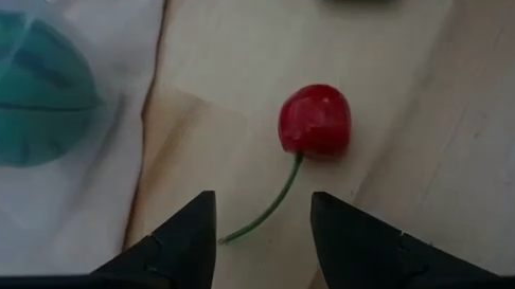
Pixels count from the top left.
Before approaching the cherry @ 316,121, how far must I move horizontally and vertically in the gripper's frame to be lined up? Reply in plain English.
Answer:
You'd move 1.6 cm right and 2.7 cm up.
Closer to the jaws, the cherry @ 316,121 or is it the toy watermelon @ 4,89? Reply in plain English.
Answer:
The cherry sits closer.
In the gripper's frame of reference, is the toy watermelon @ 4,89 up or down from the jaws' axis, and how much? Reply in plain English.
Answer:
It's 3.5 cm up.
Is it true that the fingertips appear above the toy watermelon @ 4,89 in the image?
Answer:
No.
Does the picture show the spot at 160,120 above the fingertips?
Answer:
Yes.
